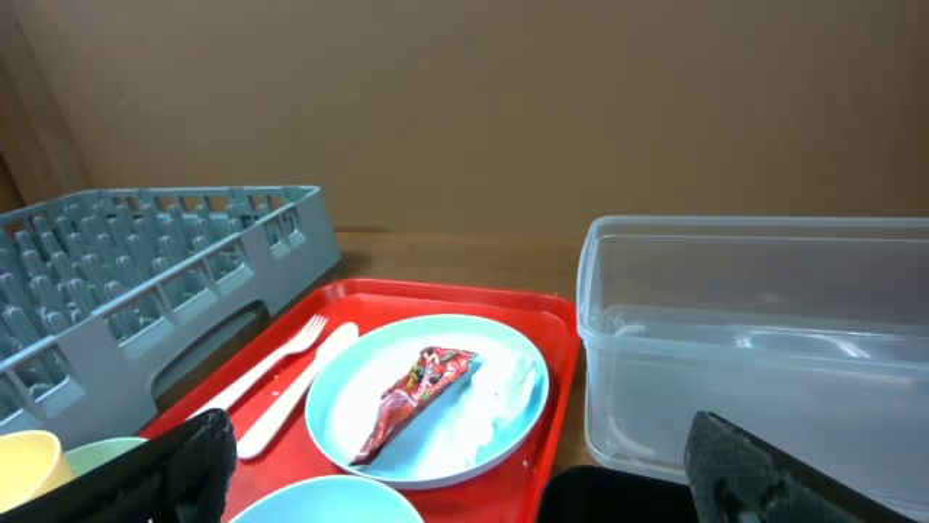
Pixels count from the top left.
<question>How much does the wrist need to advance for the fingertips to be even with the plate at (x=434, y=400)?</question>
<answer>209 millimeters</answer>
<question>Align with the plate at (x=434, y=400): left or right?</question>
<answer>left</answer>
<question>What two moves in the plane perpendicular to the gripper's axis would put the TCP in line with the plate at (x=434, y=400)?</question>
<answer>left 21 millimeters, down 174 millimeters</answer>
